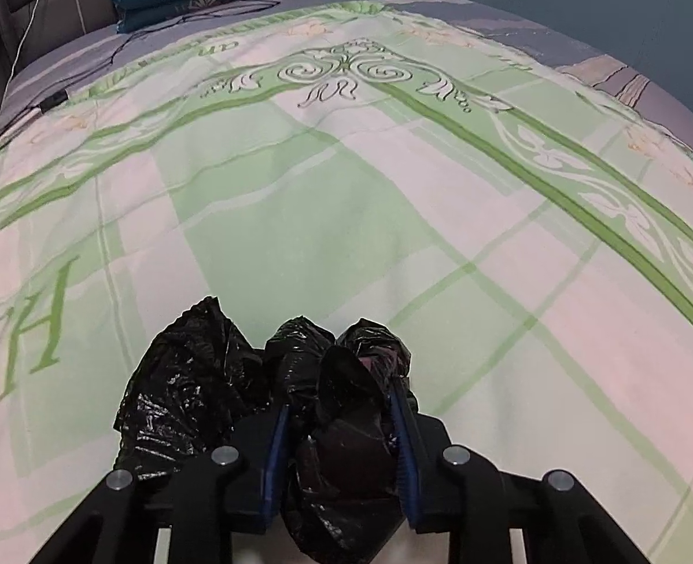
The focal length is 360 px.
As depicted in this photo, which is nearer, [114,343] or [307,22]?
[114,343]

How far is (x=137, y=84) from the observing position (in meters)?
0.36

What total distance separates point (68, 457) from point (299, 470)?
11.5 cm

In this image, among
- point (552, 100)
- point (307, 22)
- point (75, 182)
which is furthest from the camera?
point (307, 22)

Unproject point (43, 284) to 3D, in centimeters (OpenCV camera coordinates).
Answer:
(-19.5, -0.1, 16.7)

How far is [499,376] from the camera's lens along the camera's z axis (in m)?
0.14

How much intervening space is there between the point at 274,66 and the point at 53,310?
335 millimetres

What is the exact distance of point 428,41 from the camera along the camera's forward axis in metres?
0.41

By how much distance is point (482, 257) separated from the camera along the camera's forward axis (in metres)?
0.18

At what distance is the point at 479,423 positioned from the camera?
0.413 ft

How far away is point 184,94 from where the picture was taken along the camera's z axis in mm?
317

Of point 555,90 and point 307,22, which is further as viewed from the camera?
point 307,22

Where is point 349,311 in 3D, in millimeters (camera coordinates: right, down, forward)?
(1, 13, 158)

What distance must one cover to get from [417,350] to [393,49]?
1.316 feet

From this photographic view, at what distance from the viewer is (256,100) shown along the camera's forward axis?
29.1 centimetres

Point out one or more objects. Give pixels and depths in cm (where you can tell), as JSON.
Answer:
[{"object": "crumpled black plastic bag", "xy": [191, 384], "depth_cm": 10.3}, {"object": "cable", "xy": [51, 100]}]

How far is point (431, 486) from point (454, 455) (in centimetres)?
1.1

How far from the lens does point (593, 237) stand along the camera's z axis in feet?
0.60
